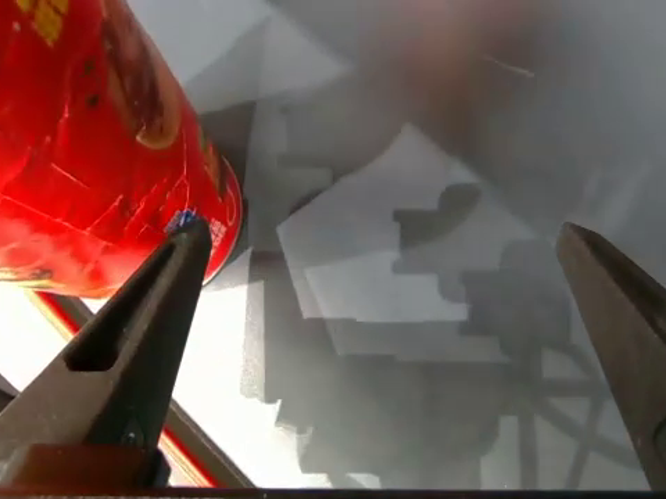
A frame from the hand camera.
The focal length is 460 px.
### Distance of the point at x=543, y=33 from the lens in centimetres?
About 21.3 cm.

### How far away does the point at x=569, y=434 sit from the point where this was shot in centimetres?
About 16.9 cm.

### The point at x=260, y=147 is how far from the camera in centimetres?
About 19.4 cm.

